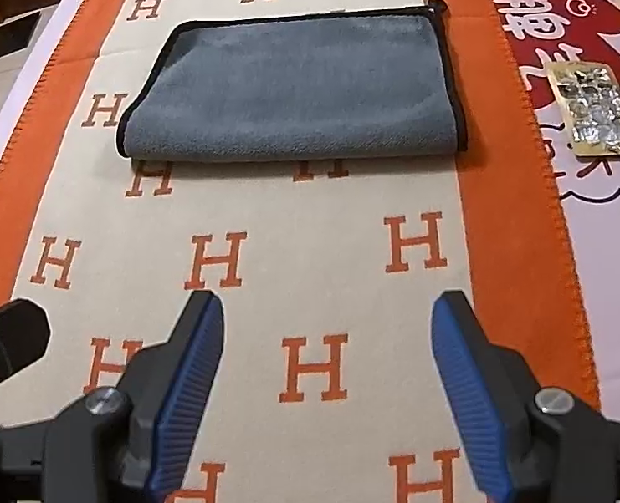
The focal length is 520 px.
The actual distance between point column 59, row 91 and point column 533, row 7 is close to 543 mm.
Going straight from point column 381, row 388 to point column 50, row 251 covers 300 mm.
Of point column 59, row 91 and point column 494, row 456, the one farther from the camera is point column 59, row 91.
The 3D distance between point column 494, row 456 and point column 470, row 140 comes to 360 mm.
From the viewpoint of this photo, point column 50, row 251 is 413 mm away.
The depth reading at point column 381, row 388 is 326 mm.
